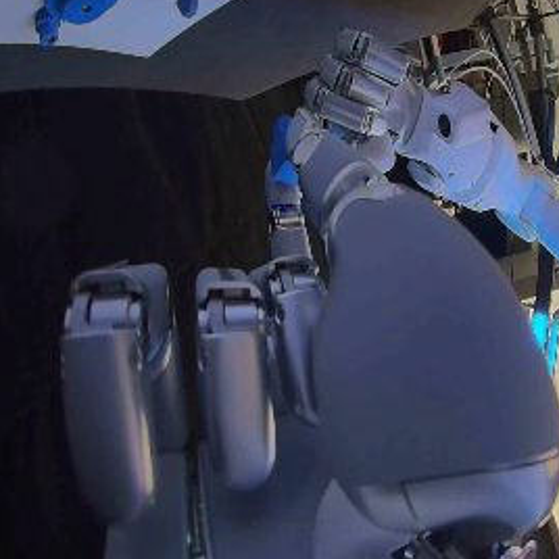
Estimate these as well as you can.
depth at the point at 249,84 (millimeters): 602
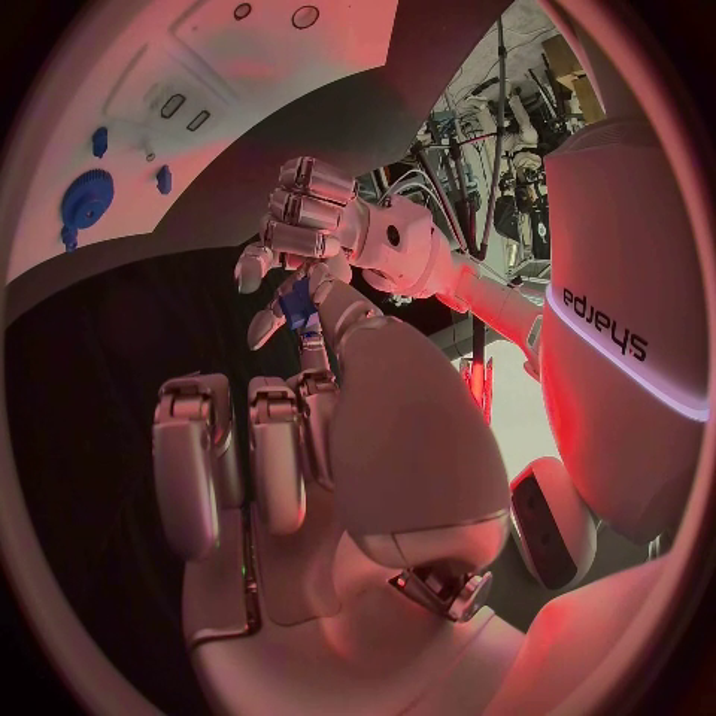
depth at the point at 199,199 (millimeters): 234
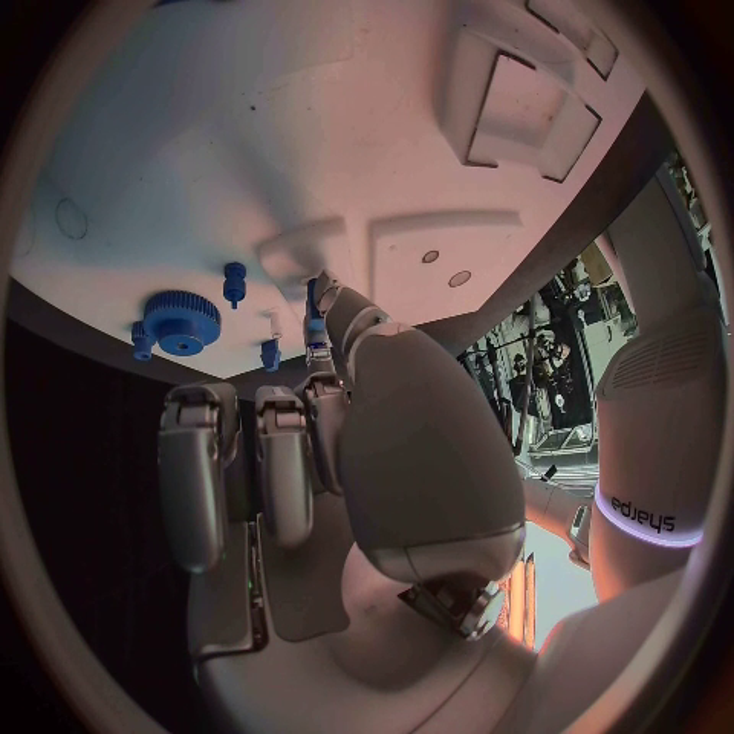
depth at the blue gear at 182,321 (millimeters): 111
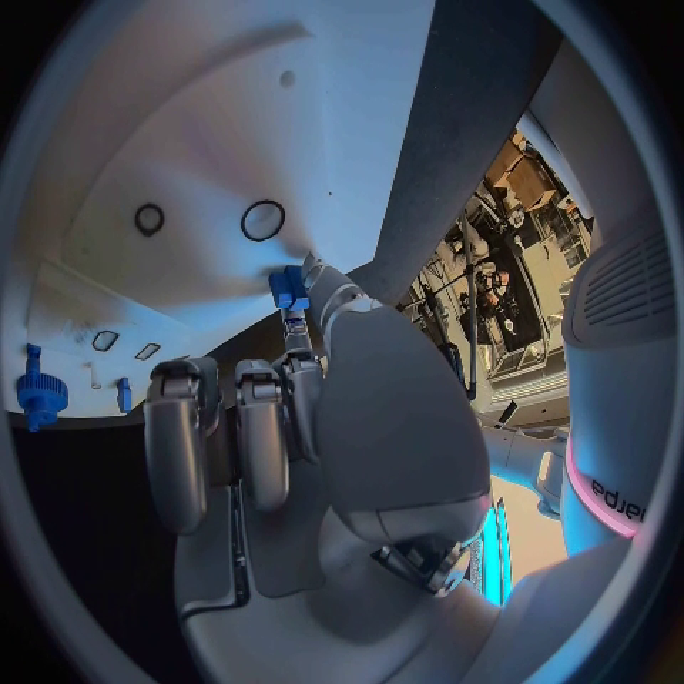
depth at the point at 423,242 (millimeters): 217
